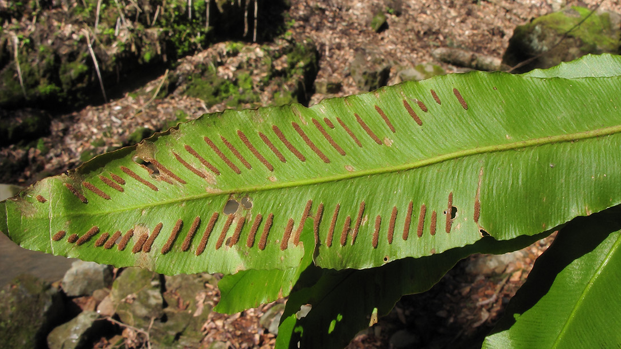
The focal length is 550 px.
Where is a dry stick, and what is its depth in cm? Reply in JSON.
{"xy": [95, 62], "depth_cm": 186.9}
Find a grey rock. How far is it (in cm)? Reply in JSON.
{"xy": [14, 336], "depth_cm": 137.0}
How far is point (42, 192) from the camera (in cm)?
60.9
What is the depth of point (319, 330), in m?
0.709
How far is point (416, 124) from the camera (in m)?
0.639
